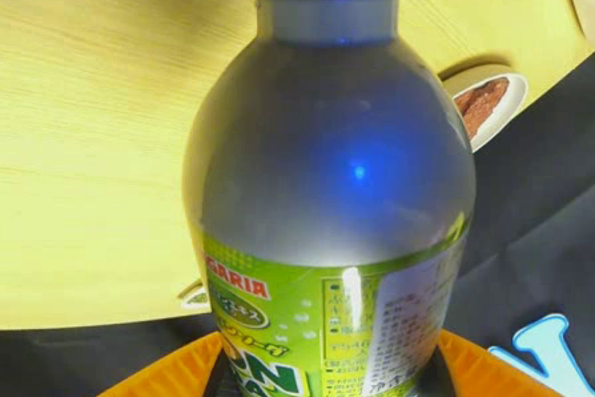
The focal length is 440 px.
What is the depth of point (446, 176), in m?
0.079
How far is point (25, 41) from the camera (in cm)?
19.5
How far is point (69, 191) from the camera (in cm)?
31.3
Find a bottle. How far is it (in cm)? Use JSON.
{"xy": [328, 161], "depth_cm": 7.0}
